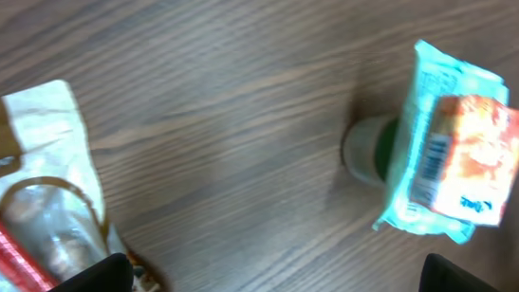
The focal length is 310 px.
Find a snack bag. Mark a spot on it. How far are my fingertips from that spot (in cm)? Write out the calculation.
Where the fingertips would meet: at (268, 271), depth ≈ 9.5 cm
Snack bag: at (480, 132), depth ≈ 18.7 cm
Forward = object depth − fingertip depth = 18.7 − 9.5 = 9.2 cm
Right of the fingertips ≈ 12.9 cm
Down from the fingertips ≈ -5.2 cm
Straight-line distance = √(forward² + right² + down²) = √(9.2² + 12.9² + (-5.2)²) = 16.7 cm
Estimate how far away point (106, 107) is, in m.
0.25
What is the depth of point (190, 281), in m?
0.29
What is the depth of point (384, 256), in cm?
33.2
